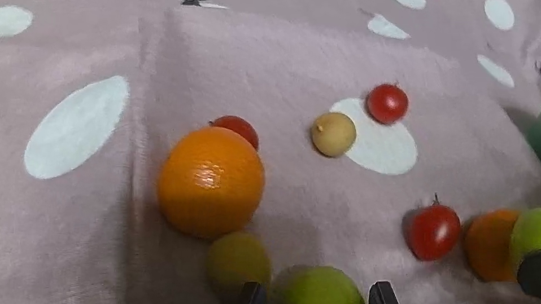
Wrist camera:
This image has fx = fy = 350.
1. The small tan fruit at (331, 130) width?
Just about 1.1 inches.
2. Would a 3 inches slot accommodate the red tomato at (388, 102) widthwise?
yes
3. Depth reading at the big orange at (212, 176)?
Around 4.9 inches.
